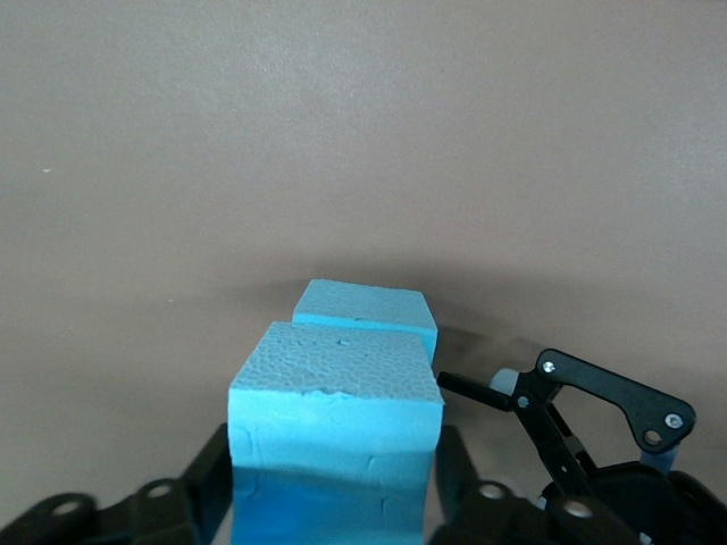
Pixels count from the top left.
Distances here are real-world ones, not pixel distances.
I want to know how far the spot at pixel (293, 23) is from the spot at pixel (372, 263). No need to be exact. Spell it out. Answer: One hundred twenty millimetres.
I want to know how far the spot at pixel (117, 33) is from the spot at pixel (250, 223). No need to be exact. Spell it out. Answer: One hundred five millimetres.
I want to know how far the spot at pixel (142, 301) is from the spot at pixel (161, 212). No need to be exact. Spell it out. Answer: Forty-nine millimetres.
